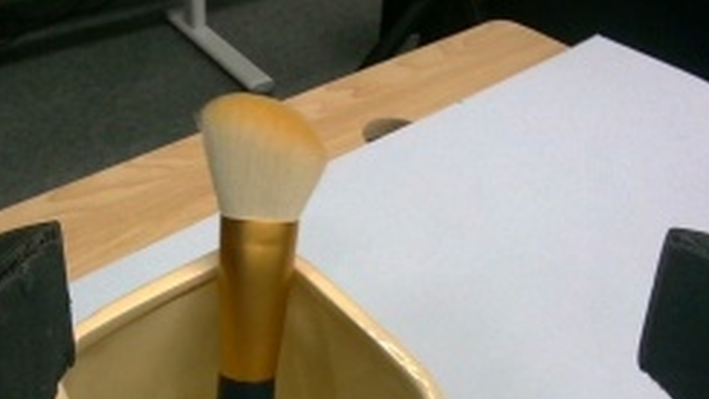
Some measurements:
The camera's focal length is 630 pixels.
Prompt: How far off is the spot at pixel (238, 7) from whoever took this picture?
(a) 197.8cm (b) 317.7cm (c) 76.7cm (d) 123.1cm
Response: (a)

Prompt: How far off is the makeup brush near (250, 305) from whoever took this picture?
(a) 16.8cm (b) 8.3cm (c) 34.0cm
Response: (a)

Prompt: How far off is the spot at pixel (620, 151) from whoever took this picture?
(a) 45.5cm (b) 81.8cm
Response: (a)

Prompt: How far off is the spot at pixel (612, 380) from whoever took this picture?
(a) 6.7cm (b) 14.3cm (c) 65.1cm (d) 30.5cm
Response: (d)

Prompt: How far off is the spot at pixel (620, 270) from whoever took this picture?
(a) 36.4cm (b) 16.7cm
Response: (a)

